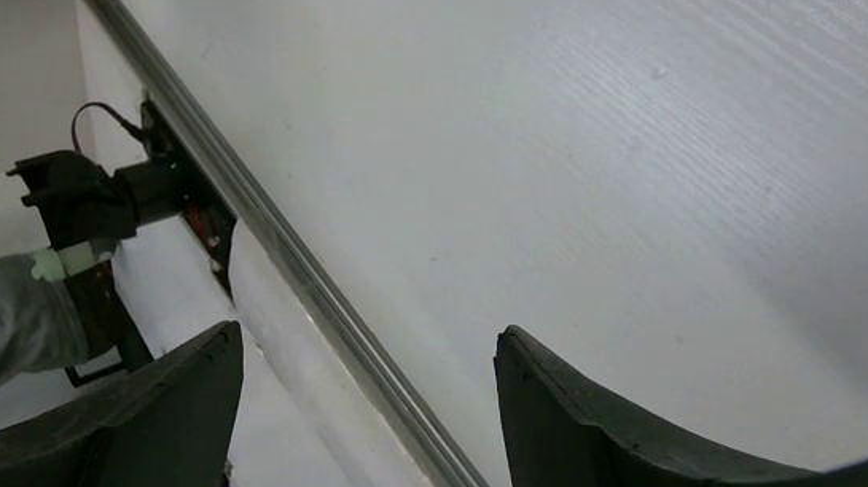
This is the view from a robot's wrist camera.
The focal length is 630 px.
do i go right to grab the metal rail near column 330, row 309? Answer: nope
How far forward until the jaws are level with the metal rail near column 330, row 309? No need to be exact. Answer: Counting only the direction the gripper points, the metal rail near column 330, row 309 is ahead of the jaw tips by 21 cm.
